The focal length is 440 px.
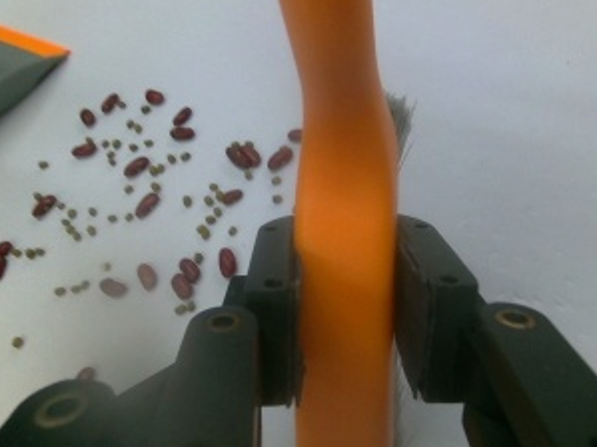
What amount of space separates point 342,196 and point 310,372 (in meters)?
0.035

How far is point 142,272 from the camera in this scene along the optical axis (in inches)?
9.14

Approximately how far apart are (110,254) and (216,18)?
18.2 centimetres

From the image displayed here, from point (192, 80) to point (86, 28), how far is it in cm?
11.8

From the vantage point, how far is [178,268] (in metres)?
0.231

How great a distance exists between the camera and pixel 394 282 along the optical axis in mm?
90

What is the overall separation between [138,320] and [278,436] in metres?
0.092

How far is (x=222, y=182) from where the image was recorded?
0.816 ft

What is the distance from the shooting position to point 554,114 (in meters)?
0.225

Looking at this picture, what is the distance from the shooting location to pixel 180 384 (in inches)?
2.20

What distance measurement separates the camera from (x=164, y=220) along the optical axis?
24.5 centimetres

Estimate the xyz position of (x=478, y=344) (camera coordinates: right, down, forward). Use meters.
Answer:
(0.028, 0.019, 0.067)

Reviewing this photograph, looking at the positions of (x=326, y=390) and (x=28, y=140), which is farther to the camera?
(x=28, y=140)

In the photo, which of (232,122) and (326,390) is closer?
(326,390)

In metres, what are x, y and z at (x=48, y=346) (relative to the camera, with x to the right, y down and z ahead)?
(-0.131, 0.065, 0.228)

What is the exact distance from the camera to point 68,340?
227 mm

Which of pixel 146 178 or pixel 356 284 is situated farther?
pixel 146 178
